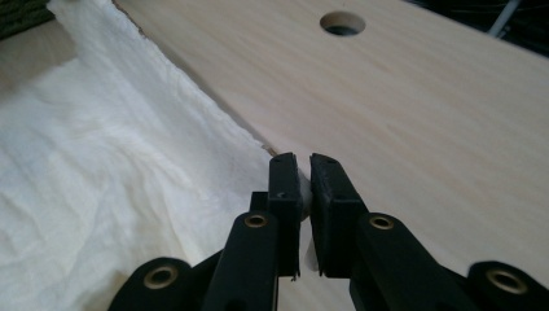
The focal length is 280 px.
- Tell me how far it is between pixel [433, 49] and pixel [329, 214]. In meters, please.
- 0.27 m
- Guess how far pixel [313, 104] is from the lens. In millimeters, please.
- 241 mm
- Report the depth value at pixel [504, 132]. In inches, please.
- 9 in
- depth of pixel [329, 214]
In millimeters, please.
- 73 mm
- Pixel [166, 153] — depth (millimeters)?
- 216 mm
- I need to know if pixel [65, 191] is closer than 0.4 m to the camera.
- yep
